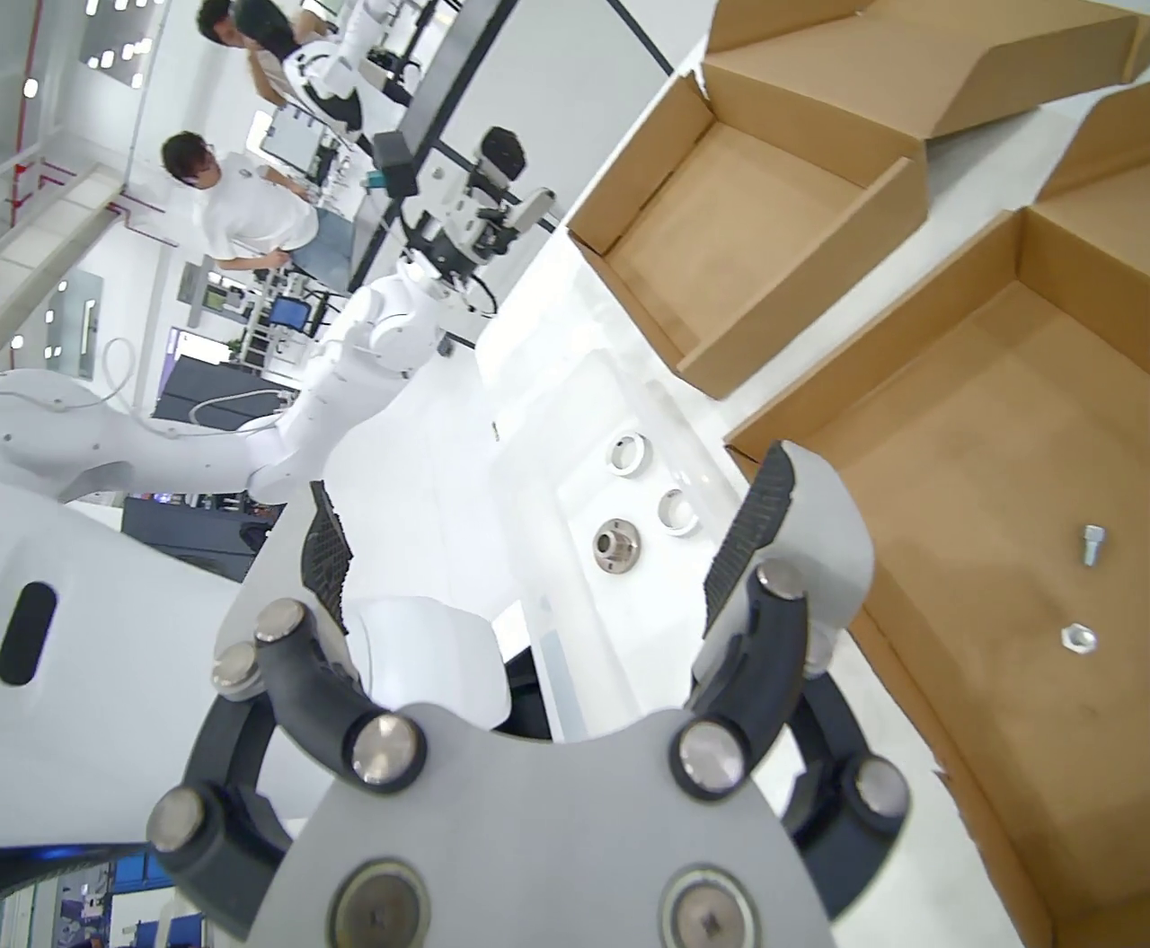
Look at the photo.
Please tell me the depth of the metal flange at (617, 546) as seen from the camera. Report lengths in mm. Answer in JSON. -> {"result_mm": 426}
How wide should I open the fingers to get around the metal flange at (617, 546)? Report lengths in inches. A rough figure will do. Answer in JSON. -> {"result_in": 2}
